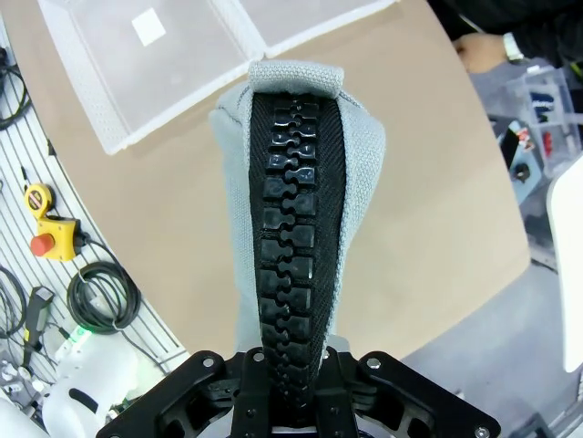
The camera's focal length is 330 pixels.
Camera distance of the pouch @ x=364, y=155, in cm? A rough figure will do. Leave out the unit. 10
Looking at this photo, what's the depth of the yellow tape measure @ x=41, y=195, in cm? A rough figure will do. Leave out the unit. 50
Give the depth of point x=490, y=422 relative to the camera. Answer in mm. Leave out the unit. 71
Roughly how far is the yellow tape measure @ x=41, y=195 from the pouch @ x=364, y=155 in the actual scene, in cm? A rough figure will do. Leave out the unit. 64
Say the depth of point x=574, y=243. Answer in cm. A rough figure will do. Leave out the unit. 52
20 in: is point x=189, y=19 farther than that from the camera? No.
